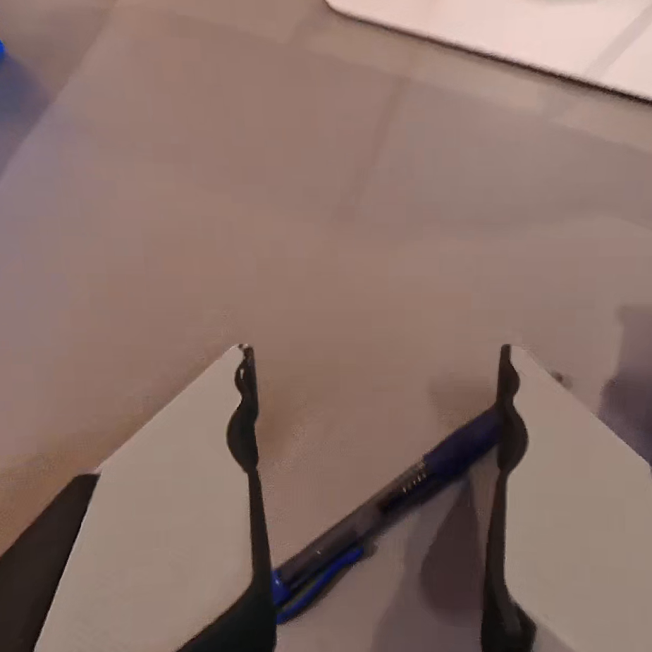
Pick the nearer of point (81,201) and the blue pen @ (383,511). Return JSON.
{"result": "blue pen @ (383,511)"}
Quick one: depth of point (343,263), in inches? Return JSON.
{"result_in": 9.6}
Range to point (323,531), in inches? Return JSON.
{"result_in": 7.3}
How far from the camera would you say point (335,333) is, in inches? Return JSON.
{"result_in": 8.9}
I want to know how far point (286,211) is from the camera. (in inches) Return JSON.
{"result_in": 10.4}
